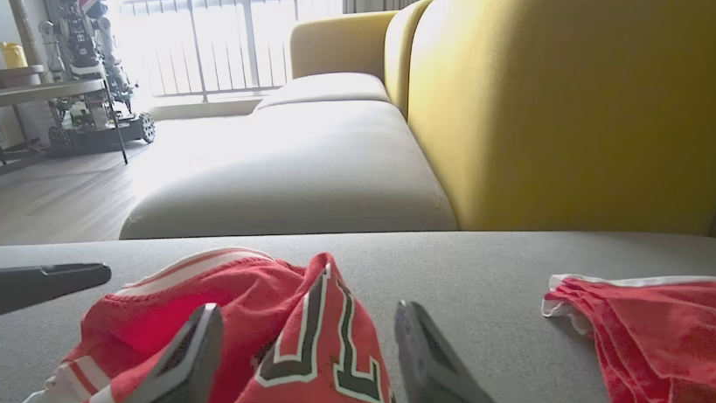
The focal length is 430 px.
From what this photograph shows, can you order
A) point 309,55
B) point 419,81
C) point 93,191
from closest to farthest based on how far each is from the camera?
point 419,81 < point 93,191 < point 309,55

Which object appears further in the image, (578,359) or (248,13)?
(248,13)

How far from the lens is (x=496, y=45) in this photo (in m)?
0.581

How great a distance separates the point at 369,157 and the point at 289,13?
2978mm

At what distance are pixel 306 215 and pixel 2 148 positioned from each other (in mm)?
2707

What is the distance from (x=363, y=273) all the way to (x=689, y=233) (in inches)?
17.06

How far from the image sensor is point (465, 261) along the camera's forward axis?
41.7cm

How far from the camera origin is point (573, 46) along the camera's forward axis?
20.84 inches

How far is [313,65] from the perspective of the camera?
2626 millimetres

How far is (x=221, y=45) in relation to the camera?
3.497 m

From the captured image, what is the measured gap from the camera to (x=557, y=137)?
0.561 meters

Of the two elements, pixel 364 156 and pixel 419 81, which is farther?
pixel 419 81

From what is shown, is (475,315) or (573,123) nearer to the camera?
(475,315)

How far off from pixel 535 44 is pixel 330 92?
131.6 cm

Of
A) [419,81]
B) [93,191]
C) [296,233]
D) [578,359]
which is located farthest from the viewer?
[93,191]

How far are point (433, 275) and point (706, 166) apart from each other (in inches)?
14.86

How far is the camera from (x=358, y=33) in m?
2.530

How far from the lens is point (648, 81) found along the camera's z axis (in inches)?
20.58

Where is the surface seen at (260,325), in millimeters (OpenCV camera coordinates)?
(-37, 47, 157)

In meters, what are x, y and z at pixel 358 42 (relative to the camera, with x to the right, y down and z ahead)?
(-0.006, -0.890, 2.539)

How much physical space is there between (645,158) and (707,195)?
0.087 meters

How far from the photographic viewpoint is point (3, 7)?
8.913 feet

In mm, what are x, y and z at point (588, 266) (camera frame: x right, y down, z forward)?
(208, 60, 416)
